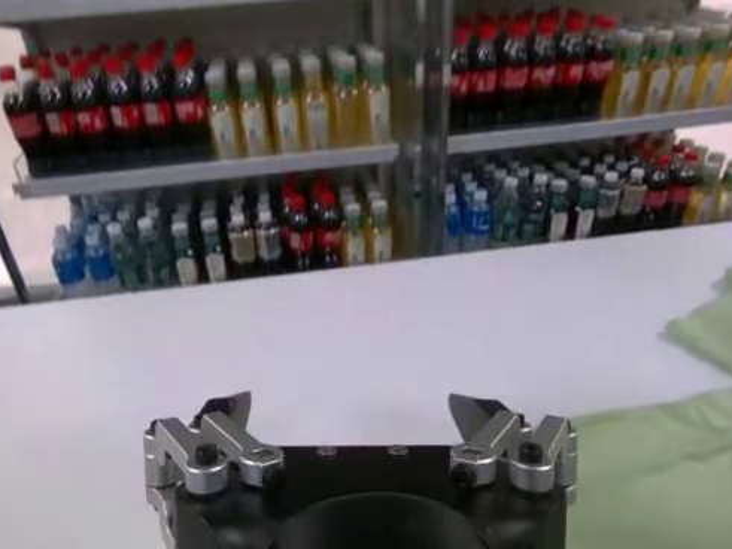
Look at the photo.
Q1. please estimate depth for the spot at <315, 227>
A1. 1.232 m

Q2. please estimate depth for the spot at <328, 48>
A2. 1.194 m

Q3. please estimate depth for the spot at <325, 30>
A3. 1.323 m

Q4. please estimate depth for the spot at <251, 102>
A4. 1.072 m

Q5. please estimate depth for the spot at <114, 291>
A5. 1.193 m

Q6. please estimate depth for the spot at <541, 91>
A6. 1.208 m

